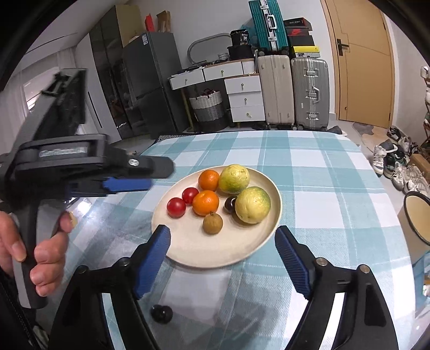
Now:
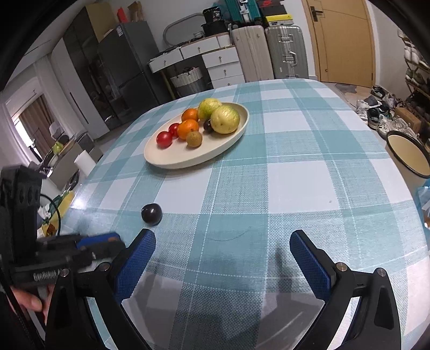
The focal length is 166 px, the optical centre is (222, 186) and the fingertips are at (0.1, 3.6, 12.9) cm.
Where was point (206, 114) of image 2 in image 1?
[230, 187]
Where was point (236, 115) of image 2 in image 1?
[267, 206]
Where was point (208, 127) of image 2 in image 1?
[231, 208]
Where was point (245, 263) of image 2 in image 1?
out of view
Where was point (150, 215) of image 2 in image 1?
[161, 317]
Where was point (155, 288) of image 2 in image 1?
out of view
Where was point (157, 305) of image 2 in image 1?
out of view
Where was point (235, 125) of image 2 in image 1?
[265, 217]
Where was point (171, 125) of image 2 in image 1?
[186, 189]
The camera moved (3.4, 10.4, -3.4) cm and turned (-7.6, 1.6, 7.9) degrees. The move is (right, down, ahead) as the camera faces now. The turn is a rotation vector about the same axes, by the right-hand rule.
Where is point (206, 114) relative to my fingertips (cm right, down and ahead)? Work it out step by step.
In image 1: (230, 187)
Lens distortion: too large to triangulate
Depth by eye ~ 30.0 cm
Right of the camera ~ -3.2 cm
Down from the camera ~ -14.0 cm
From the fingertips = (right, down, depth) - fingertips = (-3.2, -14.0, 30.0) - (0.1, 3.6, 12.9) = (-3.3, -17.6, 17.1) cm
Between the fingers? no
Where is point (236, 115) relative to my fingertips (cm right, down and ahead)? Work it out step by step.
In image 1: (267, 206)
Lens distortion: too large to triangulate
Depth by eye ~ 25.3 cm
Right of the camera ~ 2.3 cm
Down from the camera ~ -11.6 cm
From the fingertips = (right, down, depth) - fingertips = (2.3, -11.6, 25.3) - (0.1, 3.6, 12.9) = (2.2, -15.2, 12.4) cm
Between the fingers? no
